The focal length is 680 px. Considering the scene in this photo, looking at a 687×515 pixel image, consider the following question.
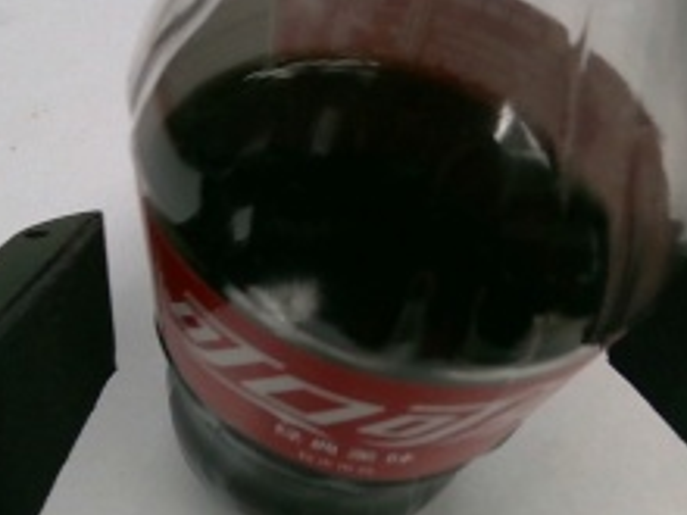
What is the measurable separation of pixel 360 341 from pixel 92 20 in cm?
17.7

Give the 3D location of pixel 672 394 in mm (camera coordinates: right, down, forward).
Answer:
(46, 19, 98)

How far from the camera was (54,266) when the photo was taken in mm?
85

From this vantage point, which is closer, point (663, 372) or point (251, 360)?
point (251, 360)

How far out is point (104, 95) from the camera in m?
0.20

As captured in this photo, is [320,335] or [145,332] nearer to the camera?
[320,335]

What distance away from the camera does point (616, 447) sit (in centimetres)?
16.4

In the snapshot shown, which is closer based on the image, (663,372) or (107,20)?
(663,372)

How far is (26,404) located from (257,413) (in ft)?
0.09

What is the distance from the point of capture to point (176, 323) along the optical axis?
79 mm

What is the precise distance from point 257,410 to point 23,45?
0.17 metres

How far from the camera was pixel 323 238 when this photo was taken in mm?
70

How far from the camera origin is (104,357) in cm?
10.2

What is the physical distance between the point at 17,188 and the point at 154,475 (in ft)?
0.28

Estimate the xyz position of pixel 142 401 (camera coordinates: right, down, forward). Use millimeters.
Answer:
(-46, 33, 152)

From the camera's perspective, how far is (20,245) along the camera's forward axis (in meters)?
0.09

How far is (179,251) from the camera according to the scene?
0.235ft

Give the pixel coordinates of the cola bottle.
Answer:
(407, 232)
